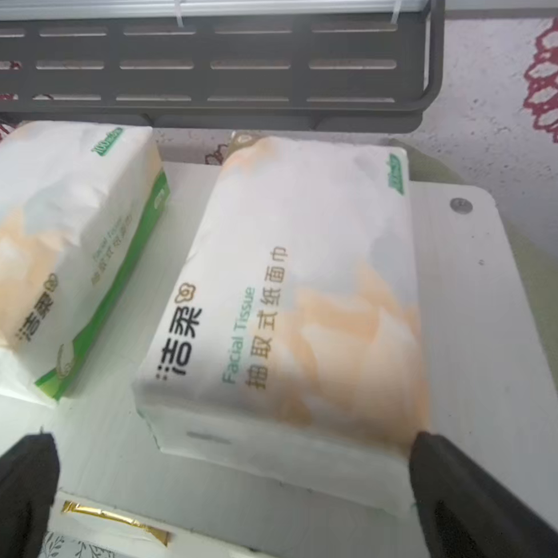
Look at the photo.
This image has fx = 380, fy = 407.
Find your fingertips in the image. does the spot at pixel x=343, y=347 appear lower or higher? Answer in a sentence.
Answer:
In the image, the spot at pixel x=343, y=347 appears higher than the fingertips.
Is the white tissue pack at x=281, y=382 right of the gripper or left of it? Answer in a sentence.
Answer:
To line up with the white tissue pack at x=281, y=382, the gripper must shift right.
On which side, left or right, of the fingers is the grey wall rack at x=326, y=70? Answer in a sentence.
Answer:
The grey wall rack at x=326, y=70 is positioned to the gripper's right.
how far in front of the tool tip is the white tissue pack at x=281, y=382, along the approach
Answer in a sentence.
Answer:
Ignoring sideways offset, the white tissue pack at x=281, y=382 is ahead of the fingertips along the approach axis by 2.6 cm.
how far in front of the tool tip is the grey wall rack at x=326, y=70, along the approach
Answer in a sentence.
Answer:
The forward offset of the grey wall rack at x=326, y=70 from the gripper's fingertips along the tool axis is 30.5 cm.
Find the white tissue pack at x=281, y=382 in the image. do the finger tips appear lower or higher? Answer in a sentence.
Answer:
In the image, the finger tips appear lower than the white tissue pack at x=281, y=382.
